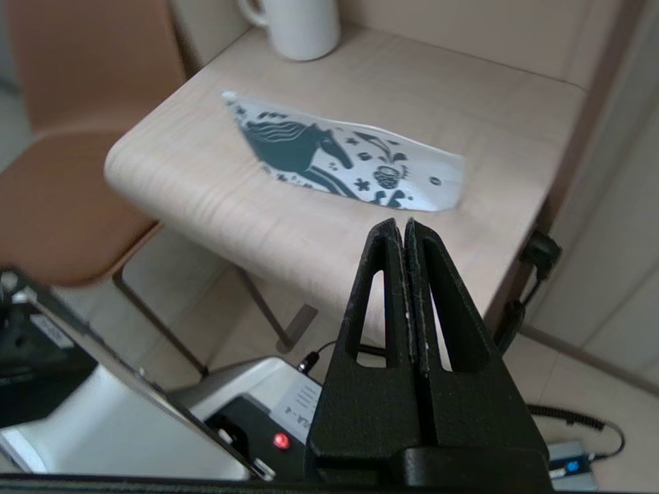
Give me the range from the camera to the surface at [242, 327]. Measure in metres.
1.29
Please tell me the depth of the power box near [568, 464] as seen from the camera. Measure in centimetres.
88
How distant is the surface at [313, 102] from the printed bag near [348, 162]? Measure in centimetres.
18
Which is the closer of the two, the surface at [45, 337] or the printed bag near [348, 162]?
surface at [45, 337]
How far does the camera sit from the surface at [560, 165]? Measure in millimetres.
408
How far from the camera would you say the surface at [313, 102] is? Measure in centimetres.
54
